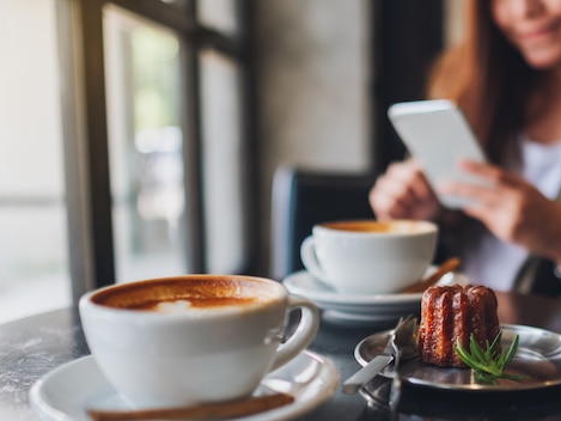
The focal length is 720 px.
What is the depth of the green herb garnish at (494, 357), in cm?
53.3
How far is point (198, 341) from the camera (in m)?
0.41
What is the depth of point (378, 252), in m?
0.76
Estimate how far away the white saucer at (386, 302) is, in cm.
74.7
